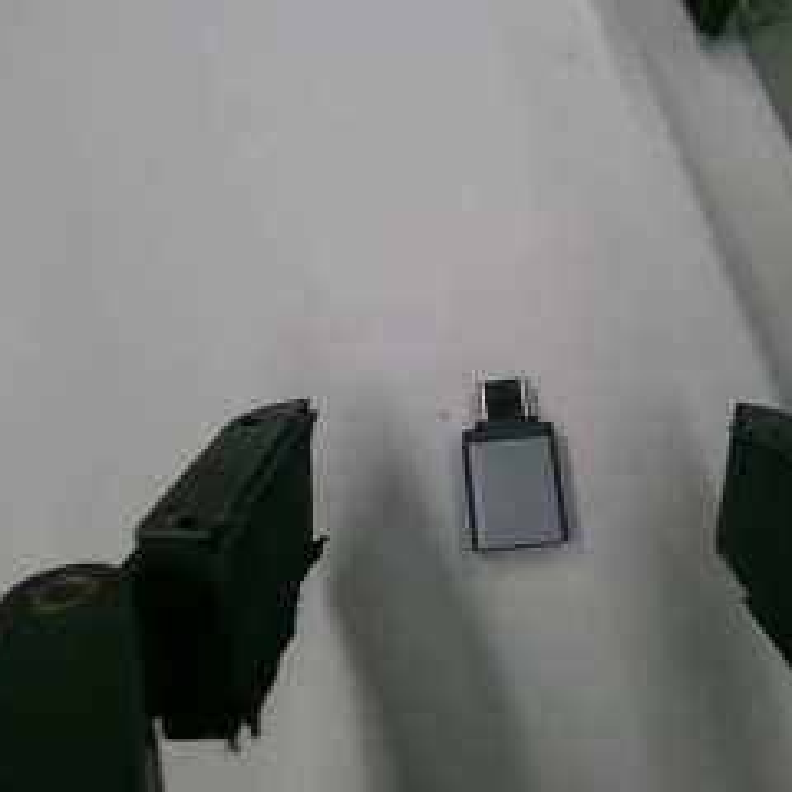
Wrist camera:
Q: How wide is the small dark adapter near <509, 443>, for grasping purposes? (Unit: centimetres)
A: My estimate is 1.3 cm.
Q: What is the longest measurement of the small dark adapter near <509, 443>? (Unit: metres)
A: Probably 0.027 m.
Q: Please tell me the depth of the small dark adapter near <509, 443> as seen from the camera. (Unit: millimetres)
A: 109 mm, roughly.
